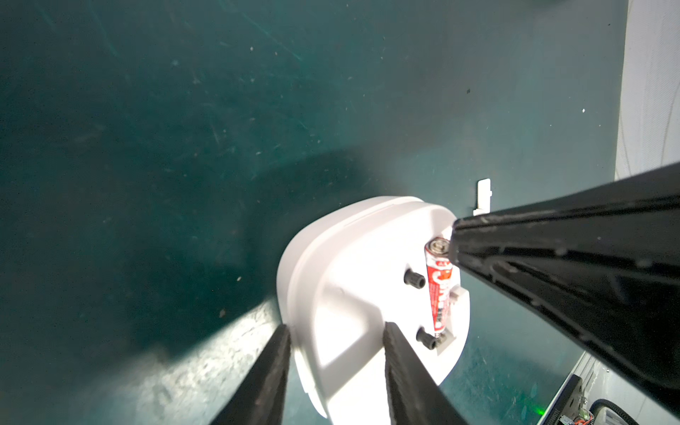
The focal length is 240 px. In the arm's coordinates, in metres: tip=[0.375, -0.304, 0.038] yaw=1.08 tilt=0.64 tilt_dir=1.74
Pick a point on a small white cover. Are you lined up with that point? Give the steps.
Small white cover: at (482, 195)
Going straight down, the gripper lands at: (337, 340)
Gap right in the picture ~ 0.147 m
Gap up in the picture ~ 0.050 m
Picture right, in the arm's axes = (cos(yaw), sin(yaw)) = (cos(1.08), sin(1.08)) = (0.471, 0.882)
Picture up, in the arm's axes = (-sin(yaw), cos(yaw)) = (-0.882, 0.471)
Move = gap right * picture right + gap up * picture up = 0.147 * (0.471, 0.882) + 0.050 * (-0.882, 0.471) = (0.025, 0.153) m
Target = tip + move = (0.375, -0.304) + (0.025, 0.153) = (0.400, -0.151) m
Distance to move = sqrt(0.025**2 + 0.153**2) = 0.155 m
Lined up (within 0.02 m)? 0.155 >= 0.02, so no
